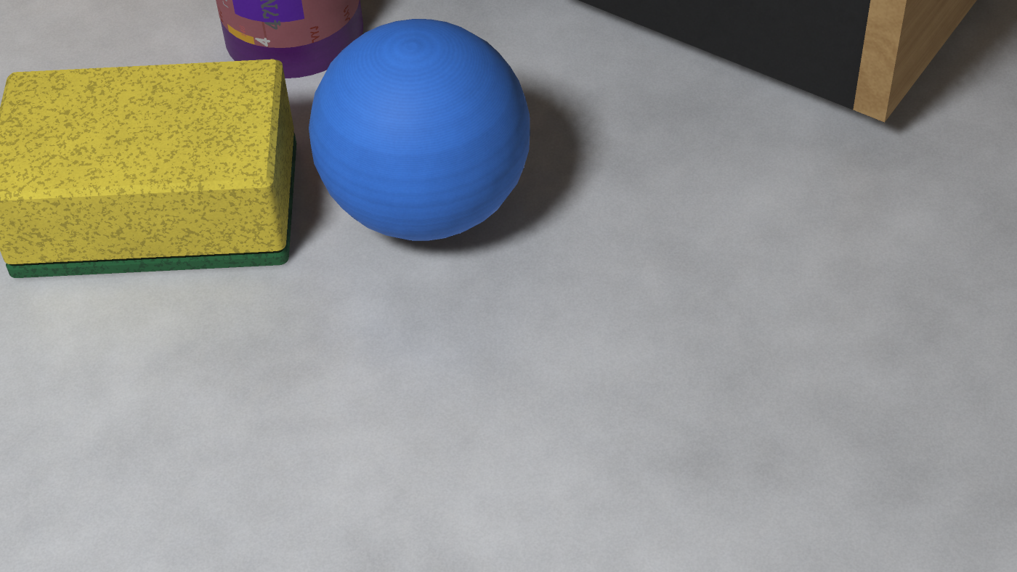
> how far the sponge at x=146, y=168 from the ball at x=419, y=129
I'd say 9.3 centimeters.
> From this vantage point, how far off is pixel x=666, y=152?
About 60.2 centimeters.
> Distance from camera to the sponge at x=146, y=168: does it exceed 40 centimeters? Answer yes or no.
Yes
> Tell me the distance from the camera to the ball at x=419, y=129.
It's roughly 52.5 centimeters from the lens.
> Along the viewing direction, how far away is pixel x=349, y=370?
54.2 centimeters.
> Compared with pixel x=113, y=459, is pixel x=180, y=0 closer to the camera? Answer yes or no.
No
